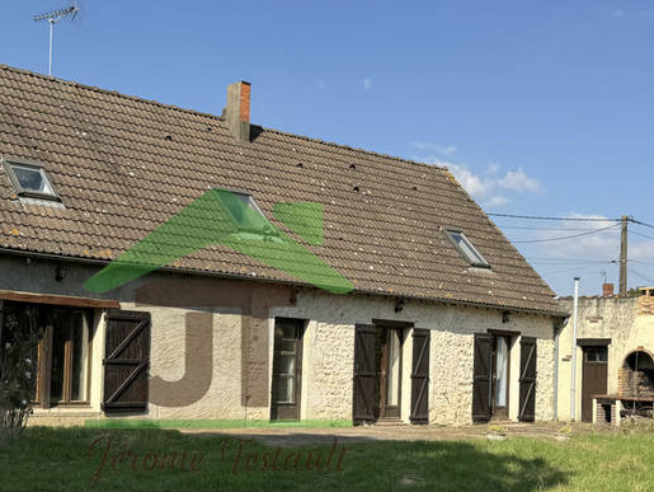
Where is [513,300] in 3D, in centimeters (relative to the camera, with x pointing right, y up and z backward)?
(386, -117, -2037)

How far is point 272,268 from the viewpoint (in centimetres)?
1615

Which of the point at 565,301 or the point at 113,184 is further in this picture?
the point at 565,301

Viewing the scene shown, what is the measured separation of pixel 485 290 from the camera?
20.1 m

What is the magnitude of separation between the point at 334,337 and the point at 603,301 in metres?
8.67

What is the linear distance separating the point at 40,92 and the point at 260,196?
446 centimetres

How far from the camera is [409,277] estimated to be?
61.1 ft

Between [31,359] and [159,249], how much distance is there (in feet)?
10.3

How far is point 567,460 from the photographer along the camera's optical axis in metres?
11.2

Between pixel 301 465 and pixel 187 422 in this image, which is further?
pixel 187 422

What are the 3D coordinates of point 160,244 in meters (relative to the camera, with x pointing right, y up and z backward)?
(-2.65, 0.02, -15.01)

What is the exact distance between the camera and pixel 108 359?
13.9 meters

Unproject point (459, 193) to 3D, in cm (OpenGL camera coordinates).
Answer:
(315, 122, -2373)

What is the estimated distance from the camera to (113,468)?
9230mm

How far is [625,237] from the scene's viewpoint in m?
36.4

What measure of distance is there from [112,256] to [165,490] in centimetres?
651

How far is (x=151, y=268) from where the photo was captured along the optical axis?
47.4ft

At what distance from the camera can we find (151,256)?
48.0 ft

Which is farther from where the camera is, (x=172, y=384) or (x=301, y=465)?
(x=172, y=384)

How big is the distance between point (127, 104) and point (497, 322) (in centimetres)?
884

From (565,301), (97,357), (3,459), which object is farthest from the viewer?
(565,301)

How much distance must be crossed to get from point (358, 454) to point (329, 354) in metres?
5.77

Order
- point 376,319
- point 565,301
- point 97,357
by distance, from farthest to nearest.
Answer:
point 565,301 → point 376,319 → point 97,357
